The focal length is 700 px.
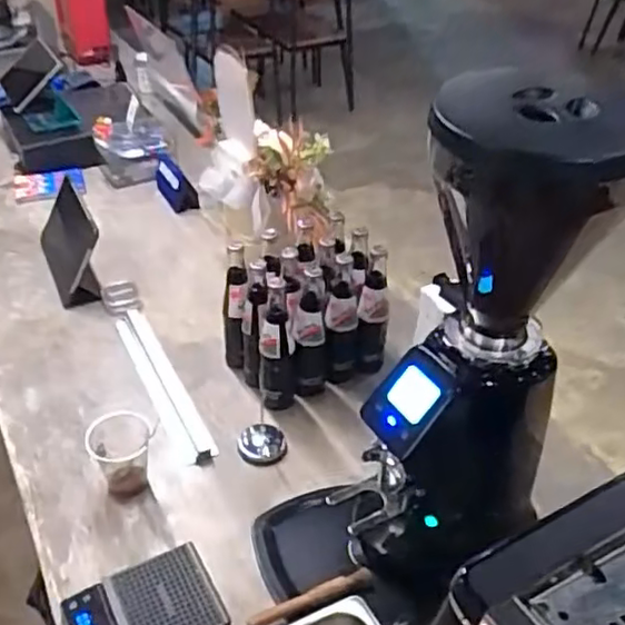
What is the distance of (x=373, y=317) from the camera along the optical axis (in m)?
1.18

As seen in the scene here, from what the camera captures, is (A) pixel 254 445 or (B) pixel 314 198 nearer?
(A) pixel 254 445

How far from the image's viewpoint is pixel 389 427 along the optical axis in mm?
810

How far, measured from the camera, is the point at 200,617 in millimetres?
825

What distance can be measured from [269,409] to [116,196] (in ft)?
2.87

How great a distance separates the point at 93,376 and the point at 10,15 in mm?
1800

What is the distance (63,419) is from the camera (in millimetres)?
1161

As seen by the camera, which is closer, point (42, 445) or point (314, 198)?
point (42, 445)

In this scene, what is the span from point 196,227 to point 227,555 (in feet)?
3.14

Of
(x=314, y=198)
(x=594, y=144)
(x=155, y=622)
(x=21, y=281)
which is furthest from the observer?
(x=21, y=281)

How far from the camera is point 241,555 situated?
0.94 meters

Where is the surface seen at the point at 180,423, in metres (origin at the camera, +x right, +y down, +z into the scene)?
(-0.216, 0.181, 1.134)

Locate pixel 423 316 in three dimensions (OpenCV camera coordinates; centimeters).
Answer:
(18.6, 0.8, 121.6)

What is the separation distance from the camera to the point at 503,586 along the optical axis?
369mm

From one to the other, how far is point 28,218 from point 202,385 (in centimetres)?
79.3

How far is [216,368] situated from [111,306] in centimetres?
28.5

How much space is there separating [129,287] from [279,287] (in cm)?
45.1

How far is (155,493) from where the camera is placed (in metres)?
1.01

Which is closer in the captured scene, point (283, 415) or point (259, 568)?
point (259, 568)

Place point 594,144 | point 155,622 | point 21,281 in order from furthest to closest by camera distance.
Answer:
point 21,281, point 155,622, point 594,144

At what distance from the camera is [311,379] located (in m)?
1.20

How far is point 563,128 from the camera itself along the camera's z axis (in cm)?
63.1

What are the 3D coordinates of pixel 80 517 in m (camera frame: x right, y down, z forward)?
(-0.343, 0.303, 1.006)
